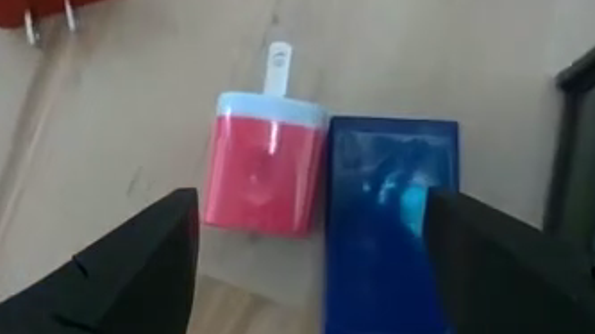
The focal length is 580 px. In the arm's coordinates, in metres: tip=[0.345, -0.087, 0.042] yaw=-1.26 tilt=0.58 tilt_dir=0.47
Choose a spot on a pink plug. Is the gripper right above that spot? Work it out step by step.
Pink plug: pixel (267, 163)
Where the gripper would land: (319, 215)
Error right in the picture ≈ -0.012 m
Error up in the picture ≈ 0.012 m
Picture right, in the arm's axes = (cos(yaw), sin(yaw)) = (cos(-1.26), sin(-1.26)) = (0.306, -0.952)
Picture up, in the arm's axes = (-sin(yaw), cos(yaw)) = (0.952, 0.306)
Move = error right × picture right + error up × picture up = -0.012 × (0.306, -0.952) + 0.012 × (0.952, 0.306) = (0.008, 0.015) m
Target = tip + move = (0.345, -0.087) + (0.008, 0.015) = (0.353, -0.072) m
Length of the move = √(0.008² + 0.015²) = 0.017 m
Lined up (within 0.02 m)? 0.017 < 0.02, so yes
